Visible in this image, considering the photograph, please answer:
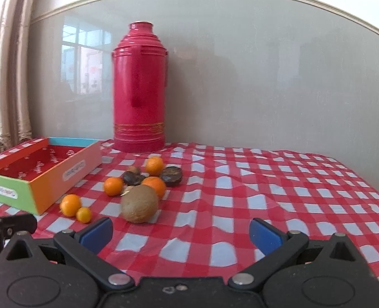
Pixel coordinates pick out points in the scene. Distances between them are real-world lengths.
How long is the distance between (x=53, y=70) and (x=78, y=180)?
581mm

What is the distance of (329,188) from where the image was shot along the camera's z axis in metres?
0.382

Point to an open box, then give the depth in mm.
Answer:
(44, 186), 261 mm

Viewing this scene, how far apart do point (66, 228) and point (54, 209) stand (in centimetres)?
5.7

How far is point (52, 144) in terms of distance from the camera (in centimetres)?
46.5

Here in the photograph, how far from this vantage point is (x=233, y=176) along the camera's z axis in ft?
1.394

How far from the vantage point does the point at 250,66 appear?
0.588m

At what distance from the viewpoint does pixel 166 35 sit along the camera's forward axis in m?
0.589

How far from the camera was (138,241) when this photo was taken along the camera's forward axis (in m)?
0.231

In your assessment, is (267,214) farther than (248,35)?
No

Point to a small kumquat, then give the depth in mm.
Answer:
[84, 214], 249 mm

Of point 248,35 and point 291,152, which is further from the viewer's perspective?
point 291,152

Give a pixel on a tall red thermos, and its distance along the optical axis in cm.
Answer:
(139, 89), 48.2 cm

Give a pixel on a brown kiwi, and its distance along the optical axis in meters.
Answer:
(139, 207), 0.255 meters

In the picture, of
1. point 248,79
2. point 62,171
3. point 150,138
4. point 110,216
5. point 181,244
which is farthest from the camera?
point 248,79

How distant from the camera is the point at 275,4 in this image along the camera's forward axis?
20.10 inches

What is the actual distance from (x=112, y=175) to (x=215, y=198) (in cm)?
21.3

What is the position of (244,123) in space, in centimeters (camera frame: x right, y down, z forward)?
(17.0, -9.7, 64.0)

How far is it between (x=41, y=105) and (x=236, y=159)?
79.0 centimetres

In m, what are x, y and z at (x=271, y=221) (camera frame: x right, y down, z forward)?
(0.121, 0.096, 0.278)

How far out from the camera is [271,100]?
0.609 m
